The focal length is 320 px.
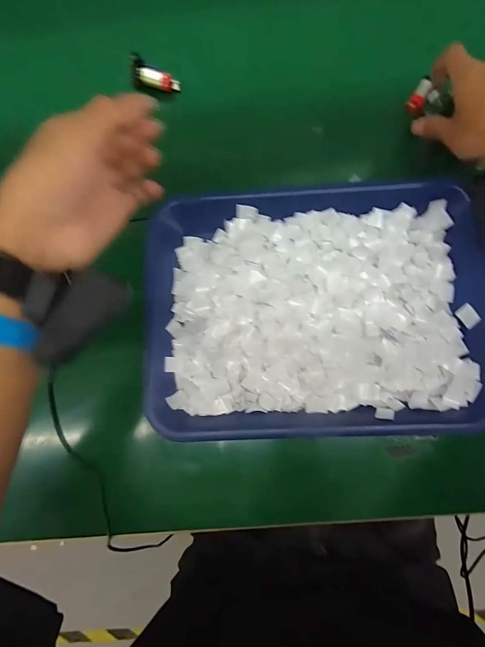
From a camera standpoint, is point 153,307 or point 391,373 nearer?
point 391,373

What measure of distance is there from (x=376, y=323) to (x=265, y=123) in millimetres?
383

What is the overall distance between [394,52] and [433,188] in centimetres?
28.6

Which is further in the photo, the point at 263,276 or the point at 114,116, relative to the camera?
the point at 263,276

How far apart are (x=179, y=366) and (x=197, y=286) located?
8.7cm

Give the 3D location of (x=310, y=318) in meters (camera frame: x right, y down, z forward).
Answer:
(0.072, -0.004, 0.336)

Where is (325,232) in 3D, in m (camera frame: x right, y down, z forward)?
(0.090, -0.095, 0.350)

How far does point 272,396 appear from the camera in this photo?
1.033 feet

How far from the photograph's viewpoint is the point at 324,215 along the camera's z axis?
0.352 metres

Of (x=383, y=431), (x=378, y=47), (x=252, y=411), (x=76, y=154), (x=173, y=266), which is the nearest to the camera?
(x=76, y=154)

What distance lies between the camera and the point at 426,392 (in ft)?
0.977

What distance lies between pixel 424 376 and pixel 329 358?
96 mm

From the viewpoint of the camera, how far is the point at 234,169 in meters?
0.545

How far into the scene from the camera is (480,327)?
296 mm

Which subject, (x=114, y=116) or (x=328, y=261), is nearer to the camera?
(x=114, y=116)

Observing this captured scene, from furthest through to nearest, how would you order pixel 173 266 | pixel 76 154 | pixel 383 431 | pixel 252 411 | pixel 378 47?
pixel 378 47
pixel 173 266
pixel 252 411
pixel 383 431
pixel 76 154

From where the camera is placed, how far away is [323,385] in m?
0.310

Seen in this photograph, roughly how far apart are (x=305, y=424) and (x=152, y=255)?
22.9 cm

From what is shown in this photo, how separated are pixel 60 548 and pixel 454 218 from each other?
0.586m

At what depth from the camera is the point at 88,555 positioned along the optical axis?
0.409 meters

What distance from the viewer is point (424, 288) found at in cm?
31.9

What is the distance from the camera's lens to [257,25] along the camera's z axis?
1.591ft

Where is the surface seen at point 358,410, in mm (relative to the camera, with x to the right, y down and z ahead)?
(115, 86, 302)
